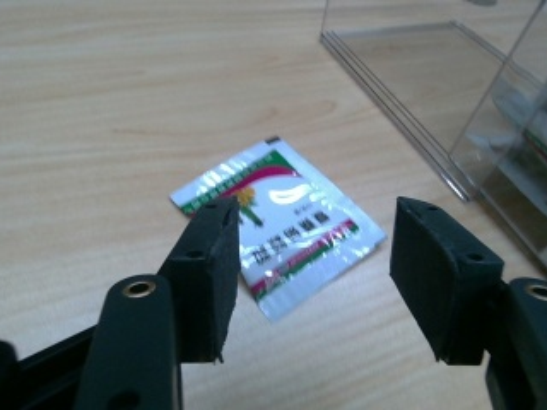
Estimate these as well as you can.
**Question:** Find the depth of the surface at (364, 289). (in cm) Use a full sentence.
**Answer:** The estimated depth of the surface at (364, 289) from the camera is 16.4 cm.

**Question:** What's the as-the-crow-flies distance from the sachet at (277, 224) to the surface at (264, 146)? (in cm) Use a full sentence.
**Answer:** The vector from the sachet at (277, 224) to the surface at (264, 146) has a length of 5.6 cm.

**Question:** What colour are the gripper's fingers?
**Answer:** The gripper's fingers are black.

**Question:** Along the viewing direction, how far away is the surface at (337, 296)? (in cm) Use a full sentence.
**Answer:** Measured from the camera, the surface at (337, 296) is 16.0 cm away.

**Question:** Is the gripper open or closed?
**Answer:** The gripper is open.

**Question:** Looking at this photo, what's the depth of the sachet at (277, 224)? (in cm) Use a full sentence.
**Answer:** The image puts the sachet at (277, 224) at a depth of 17.6 cm.

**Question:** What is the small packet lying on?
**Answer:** The packet is lying on a light wood-grain surface.

